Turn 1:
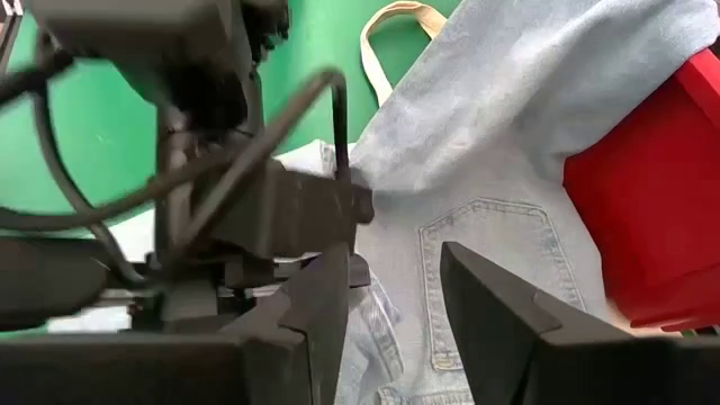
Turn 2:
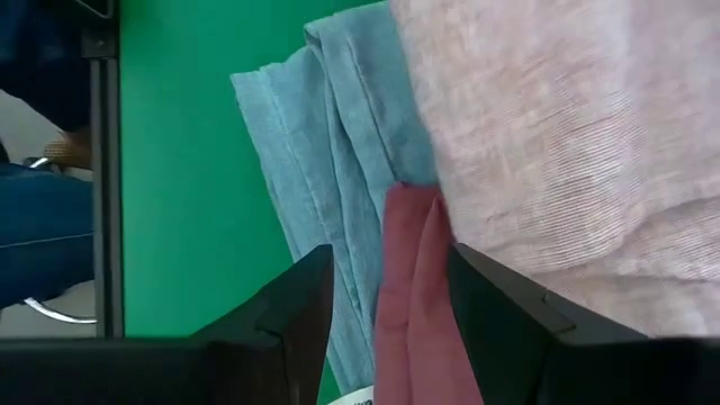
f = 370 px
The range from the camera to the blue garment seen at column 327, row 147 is 21.2 cm.
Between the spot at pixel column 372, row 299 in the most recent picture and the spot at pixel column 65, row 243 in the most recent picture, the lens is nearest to the spot at pixel column 372, row 299 in the most recent picture.
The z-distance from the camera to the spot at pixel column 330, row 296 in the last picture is 9.6 cm.
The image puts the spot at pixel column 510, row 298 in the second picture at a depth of 7.2 cm.
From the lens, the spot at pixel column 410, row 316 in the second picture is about 17.6 cm away.
